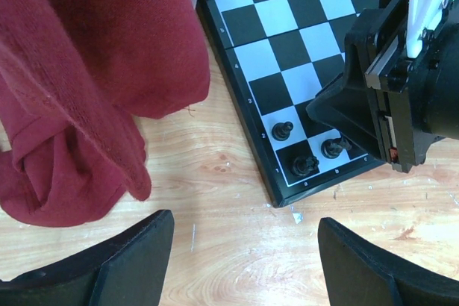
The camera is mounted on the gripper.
range to the red cloth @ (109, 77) from gripper tips ... 95 mm
fingertips to the black pawn @ (307, 163) ... 134 mm
the board @ (276, 36) left-right offset from the jaws ... 24 mm to the right
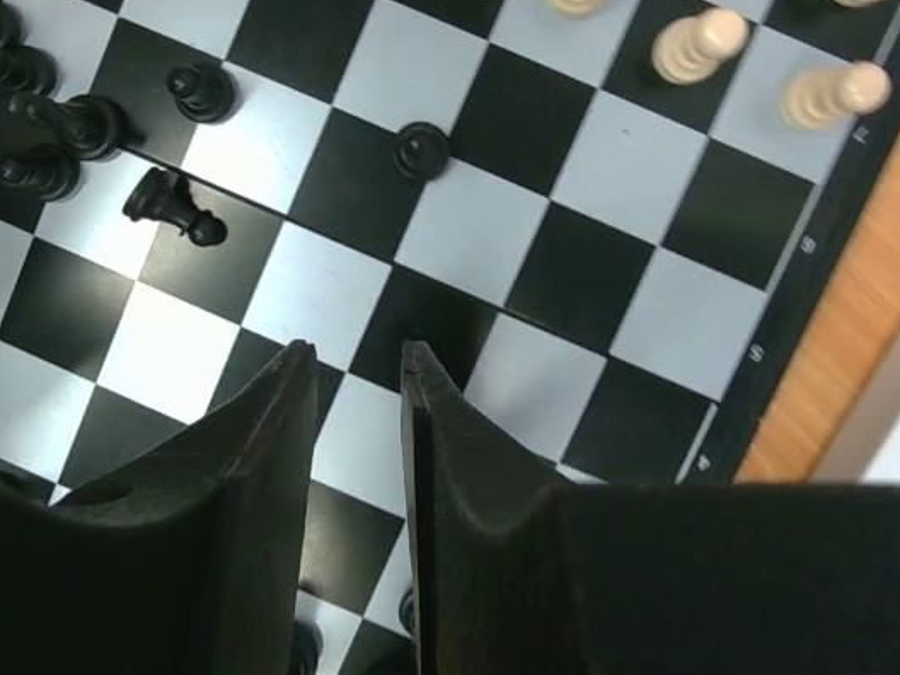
range to the black pawn @ (200, 86) from gripper tips ... 81 mm
